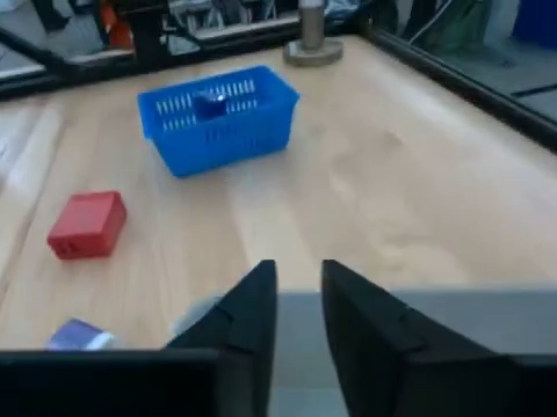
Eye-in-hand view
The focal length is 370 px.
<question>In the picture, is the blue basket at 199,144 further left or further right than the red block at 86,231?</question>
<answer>right</answer>
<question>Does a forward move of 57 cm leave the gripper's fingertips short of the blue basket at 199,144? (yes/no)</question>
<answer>no</answer>
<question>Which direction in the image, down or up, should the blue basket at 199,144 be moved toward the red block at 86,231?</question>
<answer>down</answer>
